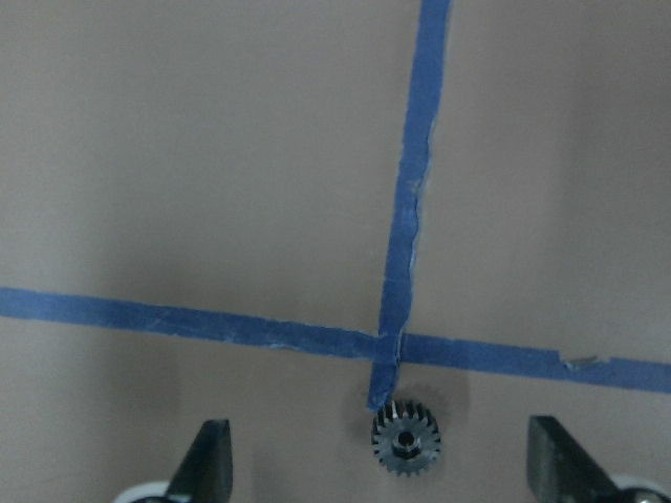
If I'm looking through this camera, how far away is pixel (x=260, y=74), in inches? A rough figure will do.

6 in

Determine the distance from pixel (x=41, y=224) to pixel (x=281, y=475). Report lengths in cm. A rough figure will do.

12 cm

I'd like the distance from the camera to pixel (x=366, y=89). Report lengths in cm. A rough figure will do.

15 cm

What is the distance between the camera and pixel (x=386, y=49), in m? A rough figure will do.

0.15 m

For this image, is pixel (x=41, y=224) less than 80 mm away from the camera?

no

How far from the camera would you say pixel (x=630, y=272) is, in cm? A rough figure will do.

16 cm

